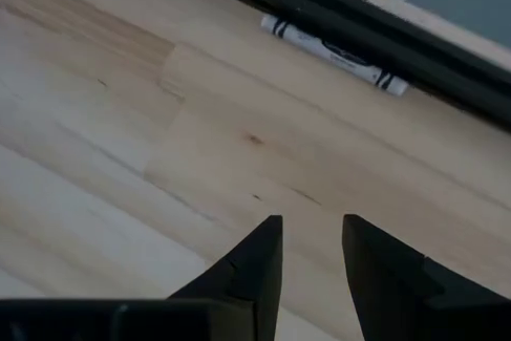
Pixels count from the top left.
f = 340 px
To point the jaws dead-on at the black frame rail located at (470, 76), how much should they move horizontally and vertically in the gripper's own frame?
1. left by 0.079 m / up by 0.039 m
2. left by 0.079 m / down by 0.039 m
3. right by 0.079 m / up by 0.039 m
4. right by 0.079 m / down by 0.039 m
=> 3
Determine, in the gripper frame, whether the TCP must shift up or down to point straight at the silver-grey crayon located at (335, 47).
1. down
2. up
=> 2
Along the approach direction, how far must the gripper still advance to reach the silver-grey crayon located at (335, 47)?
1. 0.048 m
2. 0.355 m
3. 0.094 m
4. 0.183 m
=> 3
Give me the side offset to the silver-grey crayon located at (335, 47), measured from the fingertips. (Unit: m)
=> right by 0.016 m
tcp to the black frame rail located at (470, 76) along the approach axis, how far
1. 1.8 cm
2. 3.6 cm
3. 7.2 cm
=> 3
